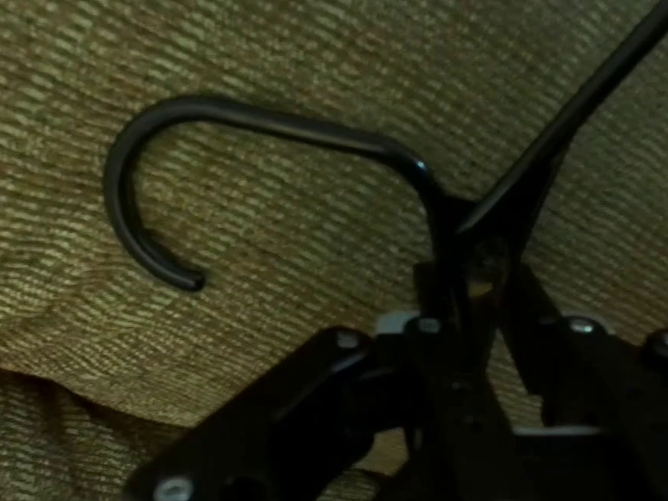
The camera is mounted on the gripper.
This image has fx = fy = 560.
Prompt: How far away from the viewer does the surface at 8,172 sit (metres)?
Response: ~0.146 metres

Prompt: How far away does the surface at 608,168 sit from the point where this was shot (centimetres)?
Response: ~17.1 centimetres

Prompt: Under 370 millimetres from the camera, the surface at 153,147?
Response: yes

